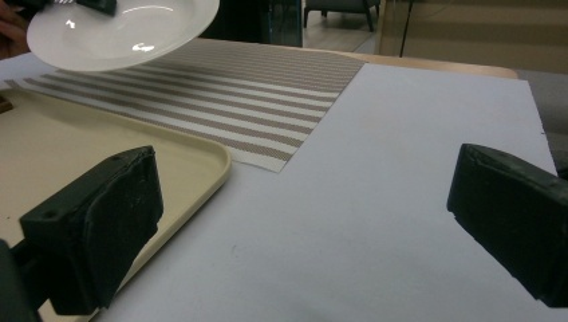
Seen from the camera, the spot at pixel 453,98 lies at a depth of 311 millimeters.
In terms of distance to the camera, between the spot at pixel 552,99 and the spot at pixel 75,16 the larger belongs to the spot at pixel 552,99.
A straight line from the spot at pixel 46,27 to the spot at pixel 488,16 would be 1482 millimeters long.
A string stretched from the spot at pixel 453,98 to the spot at pixel 75,16 would measure 454 millimeters.
